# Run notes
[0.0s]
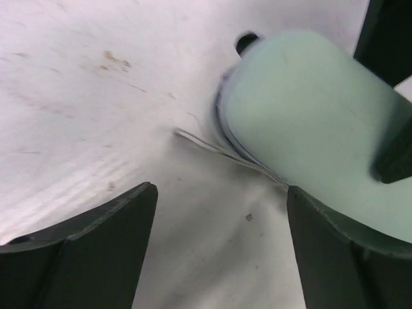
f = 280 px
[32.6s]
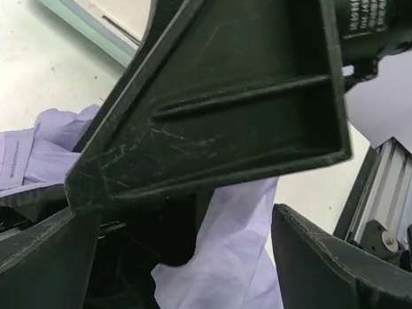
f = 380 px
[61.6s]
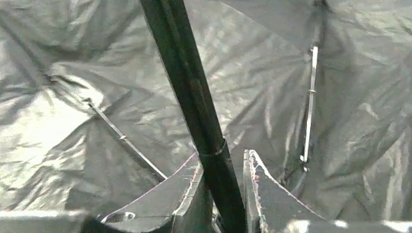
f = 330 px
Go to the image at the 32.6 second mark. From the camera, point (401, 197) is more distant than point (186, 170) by 51 centimeters.
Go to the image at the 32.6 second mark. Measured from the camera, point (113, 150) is 11 centimeters away.
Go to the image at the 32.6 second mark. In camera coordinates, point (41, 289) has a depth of 10 centimeters.
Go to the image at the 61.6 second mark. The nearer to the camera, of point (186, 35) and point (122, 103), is point (186, 35).
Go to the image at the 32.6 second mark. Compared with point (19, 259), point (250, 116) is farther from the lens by 3 centimeters.
